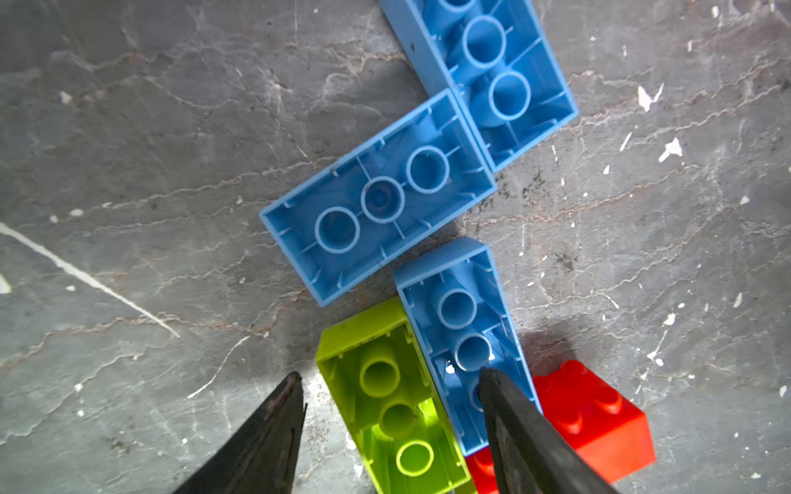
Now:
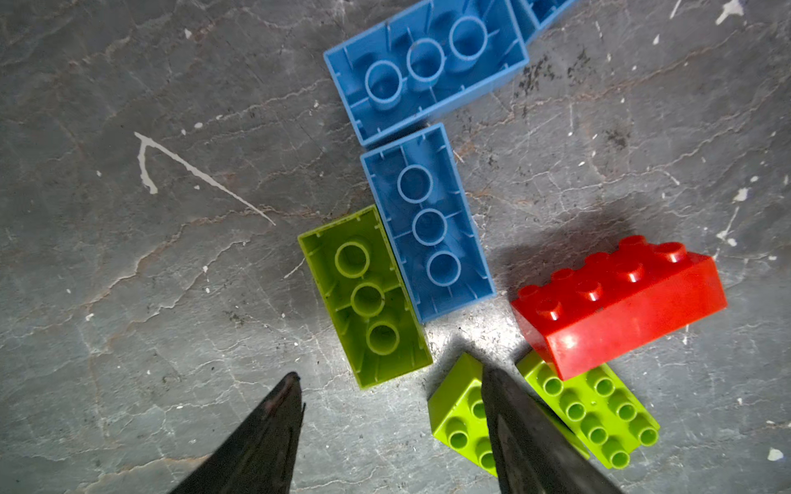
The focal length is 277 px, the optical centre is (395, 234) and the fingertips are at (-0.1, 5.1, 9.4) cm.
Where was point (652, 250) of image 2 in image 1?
[593, 396]
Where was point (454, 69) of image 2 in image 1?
[413, 201]
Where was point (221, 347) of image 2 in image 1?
[98, 481]
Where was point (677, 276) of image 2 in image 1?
[614, 433]
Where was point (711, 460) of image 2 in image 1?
out of view
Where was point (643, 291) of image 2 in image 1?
[583, 447]
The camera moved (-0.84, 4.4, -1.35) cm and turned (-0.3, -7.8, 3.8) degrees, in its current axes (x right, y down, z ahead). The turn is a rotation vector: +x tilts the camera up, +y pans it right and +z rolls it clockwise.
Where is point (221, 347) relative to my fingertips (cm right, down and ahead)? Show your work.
Match in image 1: (98, 481)
Lens distortion: small
Without the rotation = (98, 481) rotated by (0.3, 7.8, -3.8) degrees = (184, 466)
Disparity in y = 466 − 347 = 119 px
Pixels from centre = 466 − 234 = 232 px
Depth = (focal length × move down − pixels from centre × move ahead) ÷ disparity = (277 × 4.4 − 232 × (-1.35)) ÷ 119 = (1218.8 − (-313.2)) ÷ 119 = 1532 ÷ 119 = 12.9 cm
Right of the camera ≈ -8.1 cm
Down from the camera ≈ 4.9 cm
From the fingertips = (right, down, depth) − fingertips = (-8.1, 4.9, 12.9) − (-0.1, 5.1, 9.4) = (-8.0, -0.2, 3.5) cm
Is that point where the fingertips would close? no
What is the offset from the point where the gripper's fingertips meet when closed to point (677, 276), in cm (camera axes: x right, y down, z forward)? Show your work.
Match in image 1: (614, 433)
Lens distortion: small
Without the rotation = (614, 433) rotated by (0.3, 7.8, -3.8) degrees = (697, 439)
Disparity in y = 439 − 276 = 163 px
Pixels from centre = 439 − 234 = 205 px
Depth = (focal length × move down − pixels from centre × move ahead) ÷ disparity = (277 × 4.4 − 205 × (-1.35)) ÷ 163 = (1218.8 − (-276.75)) ÷ 163 = 1495.55 ÷ 163 = 9.2 cm
Right of the camera = (x − centre x) × depth ÷ focal length = (677 − 395) × 9.2 ÷ 277 = 9.4 cm
Down from the camera = (y − centre y) × depth ÷ focal length = (276 − 234) × 9.2 ÷ 277 = 1.4 cm
From the fingertips = (right, down, depth) − fingertips = (9.4, 1.4, 9.2) − (-0.1, 5.1, 9.4) = (9.5, -3.7, -0.2) cm
Is that point where the fingertips would close? no
